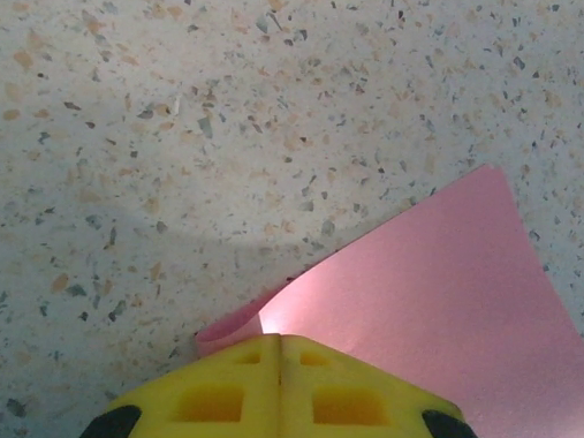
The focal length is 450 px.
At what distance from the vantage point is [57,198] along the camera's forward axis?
0.260ft

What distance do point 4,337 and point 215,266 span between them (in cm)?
3.9

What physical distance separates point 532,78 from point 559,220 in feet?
0.145

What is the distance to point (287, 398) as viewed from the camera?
0.067 meters

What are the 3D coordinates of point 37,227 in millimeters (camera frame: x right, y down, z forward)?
(-45, 2, 78)

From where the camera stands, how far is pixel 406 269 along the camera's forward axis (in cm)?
11.3

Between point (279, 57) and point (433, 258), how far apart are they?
6.4 centimetres

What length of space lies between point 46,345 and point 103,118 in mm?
42

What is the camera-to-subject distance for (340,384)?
0.072 m

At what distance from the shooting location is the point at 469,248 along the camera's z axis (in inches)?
4.85

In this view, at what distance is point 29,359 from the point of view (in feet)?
0.252

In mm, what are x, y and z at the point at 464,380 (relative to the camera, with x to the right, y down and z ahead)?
(45, 42, 121)

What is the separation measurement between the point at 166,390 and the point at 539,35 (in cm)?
14.7

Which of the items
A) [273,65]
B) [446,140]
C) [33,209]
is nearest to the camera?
[33,209]

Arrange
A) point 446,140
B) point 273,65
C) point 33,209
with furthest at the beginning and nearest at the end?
1. point 446,140
2. point 273,65
3. point 33,209

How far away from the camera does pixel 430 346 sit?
0.116 meters

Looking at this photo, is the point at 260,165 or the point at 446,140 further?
the point at 446,140

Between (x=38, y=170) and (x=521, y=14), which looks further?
(x=521, y=14)

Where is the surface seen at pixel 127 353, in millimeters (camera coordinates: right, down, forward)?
(-31, 25, 84)

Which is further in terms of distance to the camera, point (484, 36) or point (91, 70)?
point (484, 36)

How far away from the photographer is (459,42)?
125 mm

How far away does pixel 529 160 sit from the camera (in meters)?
0.135
